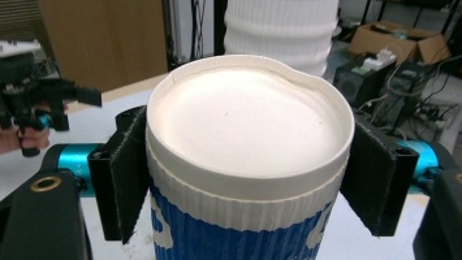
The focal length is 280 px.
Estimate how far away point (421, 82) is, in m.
1.521
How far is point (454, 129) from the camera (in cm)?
149.7
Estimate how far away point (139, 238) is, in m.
0.364
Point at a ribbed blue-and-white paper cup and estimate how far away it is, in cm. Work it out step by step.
Position in the image: (250, 118)
Edge pixels: (151, 176), (341, 176)
Apparent span = 341 - 151 = 190 px
Physical span ≈ 5.2 cm
Distance = focal length × physical span / apparent span = 280 × 5.2 / 190 = 7.7 cm
